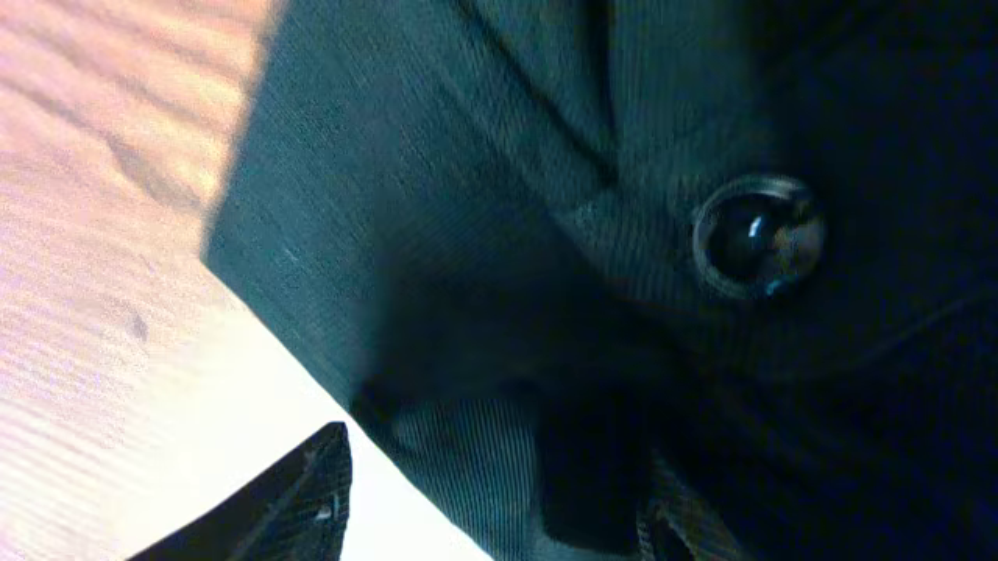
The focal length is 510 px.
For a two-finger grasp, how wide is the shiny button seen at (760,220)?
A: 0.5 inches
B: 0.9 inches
B
